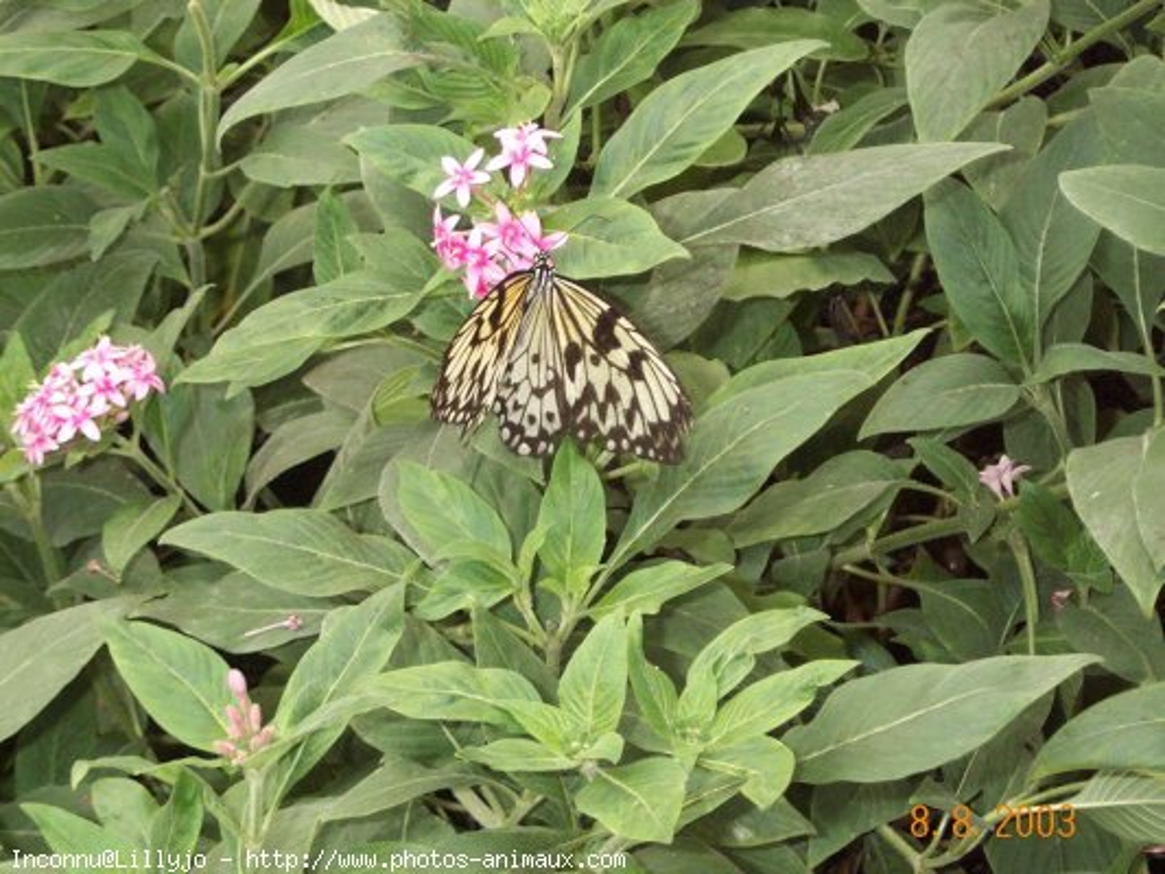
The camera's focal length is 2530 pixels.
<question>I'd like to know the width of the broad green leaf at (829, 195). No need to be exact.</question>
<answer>3 centimeters or so.</answer>
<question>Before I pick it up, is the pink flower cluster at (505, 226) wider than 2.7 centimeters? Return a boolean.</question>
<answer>True</answer>
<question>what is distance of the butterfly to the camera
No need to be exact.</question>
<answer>It's 82 centimeters away.</answer>
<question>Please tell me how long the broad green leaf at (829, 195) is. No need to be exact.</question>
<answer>Best guess, 12 centimeters.</answer>
